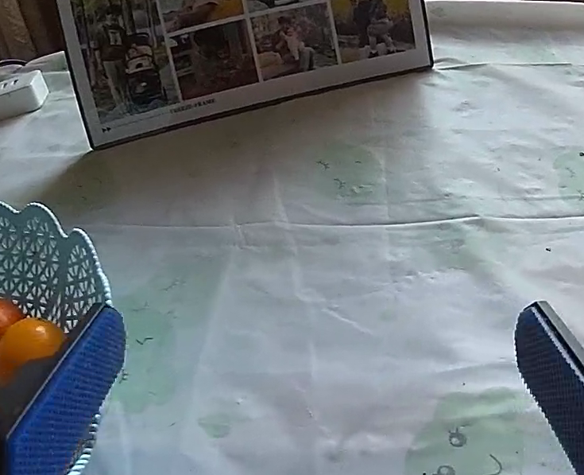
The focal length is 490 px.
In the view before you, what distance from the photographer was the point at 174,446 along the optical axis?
0.188 metres

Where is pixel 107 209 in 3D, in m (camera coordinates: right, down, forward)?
(-0.122, -0.016, 0.308)

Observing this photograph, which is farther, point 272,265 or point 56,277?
point 272,265

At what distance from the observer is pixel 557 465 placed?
0.506 feet

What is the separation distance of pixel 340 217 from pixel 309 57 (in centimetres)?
16.0

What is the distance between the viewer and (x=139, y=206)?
0.306m

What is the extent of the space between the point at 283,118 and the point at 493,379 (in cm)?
24.7

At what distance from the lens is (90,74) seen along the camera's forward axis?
0.342 meters

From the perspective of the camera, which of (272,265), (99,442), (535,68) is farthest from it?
(535,68)

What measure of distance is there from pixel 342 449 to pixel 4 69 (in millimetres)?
555

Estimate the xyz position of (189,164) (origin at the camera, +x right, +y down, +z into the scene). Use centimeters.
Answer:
(-7.2, -5.0, 33.5)

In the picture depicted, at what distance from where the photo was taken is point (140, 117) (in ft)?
1.192

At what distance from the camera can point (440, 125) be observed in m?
0.324

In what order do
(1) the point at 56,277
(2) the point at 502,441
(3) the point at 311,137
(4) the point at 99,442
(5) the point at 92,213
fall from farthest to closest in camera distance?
(3) the point at 311,137
(5) the point at 92,213
(1) the point at 56,277
(4) the point at 99,442
(2) the point at 502,441

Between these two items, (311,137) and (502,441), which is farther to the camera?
(311,137)

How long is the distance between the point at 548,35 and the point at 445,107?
0.596 feet

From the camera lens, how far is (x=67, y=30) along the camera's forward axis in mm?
324

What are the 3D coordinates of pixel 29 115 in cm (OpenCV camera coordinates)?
(-27.2, -11.6, 44.1)

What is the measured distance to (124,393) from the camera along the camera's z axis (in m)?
0.209

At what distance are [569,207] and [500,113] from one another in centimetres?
10.5

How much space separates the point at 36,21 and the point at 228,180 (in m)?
0.605

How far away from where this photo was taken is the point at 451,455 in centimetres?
16.8

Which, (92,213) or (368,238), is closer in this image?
(368,238)
